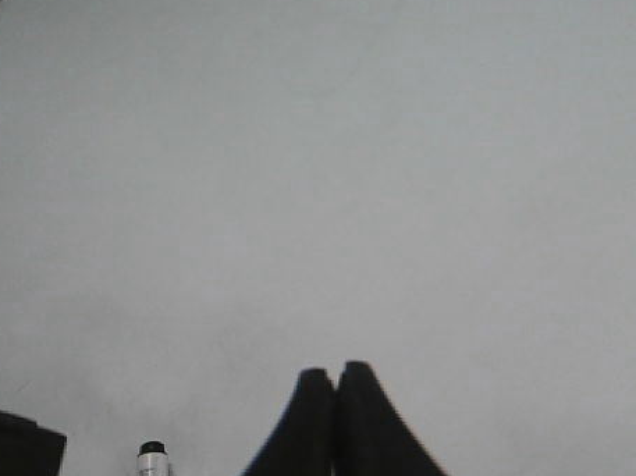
Is the spot at pixel (273, 248) set back farther from the camera than the spot at pixel (42, 142)? (yes/no) -> No
Which one is closer to the lens, the spot at pixel (578, 109) or the bare board at pixel (377, 163), in this image? -> The spot at pixel (578, 109)
Tell me the depth offset from the spot at pixel (507, 290) to the spot at pixel (430, 16). Measure in cm. Round it. -> 11 centimeters
For this photo, is the spot at pixel (489, 237) or the spot at pixel (242, 177) closer to the camera? -> The spot at pixel (489, 237)
How far would I have to move to get from the bare board at pixel (377, 163) to the spot at pixel (242, 177) in a straight line? Measure in cm. Round it. -> 11 centimeters
